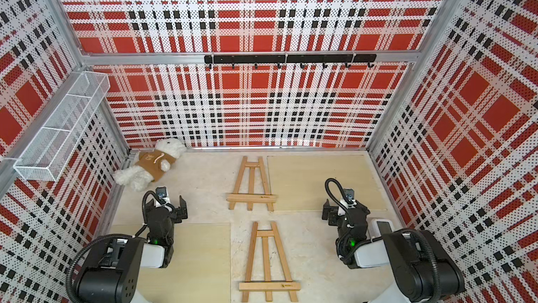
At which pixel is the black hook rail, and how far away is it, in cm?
(302, 58), 90.1 cm
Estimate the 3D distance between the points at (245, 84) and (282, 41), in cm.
21.0
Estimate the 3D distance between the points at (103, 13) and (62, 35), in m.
0.155
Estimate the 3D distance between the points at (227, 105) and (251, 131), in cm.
18.8
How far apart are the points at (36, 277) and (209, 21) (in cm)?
91.9
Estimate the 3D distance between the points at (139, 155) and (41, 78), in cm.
46.4
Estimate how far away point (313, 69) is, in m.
0.977
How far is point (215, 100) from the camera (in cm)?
109.3
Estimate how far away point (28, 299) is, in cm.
69.1
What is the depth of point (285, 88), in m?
1.045
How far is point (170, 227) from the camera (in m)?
0.762
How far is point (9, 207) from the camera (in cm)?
64.0
